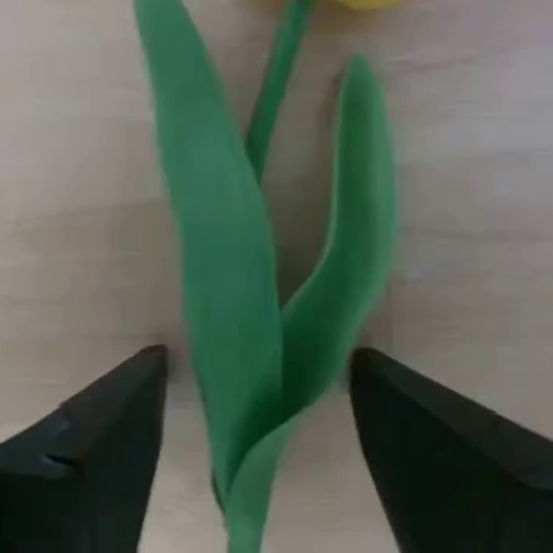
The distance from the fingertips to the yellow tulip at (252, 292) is 1.1 inches.
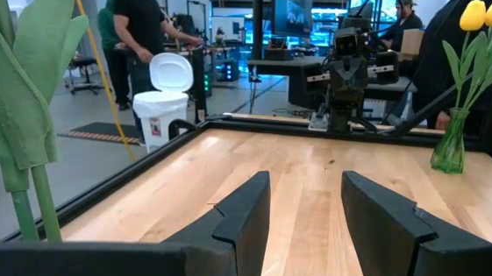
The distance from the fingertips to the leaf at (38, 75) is 4.7 inches.
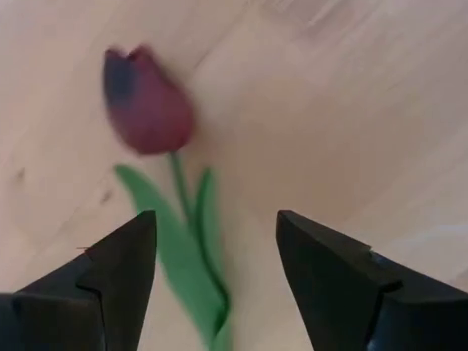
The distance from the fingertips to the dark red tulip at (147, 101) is 2.1 inches.
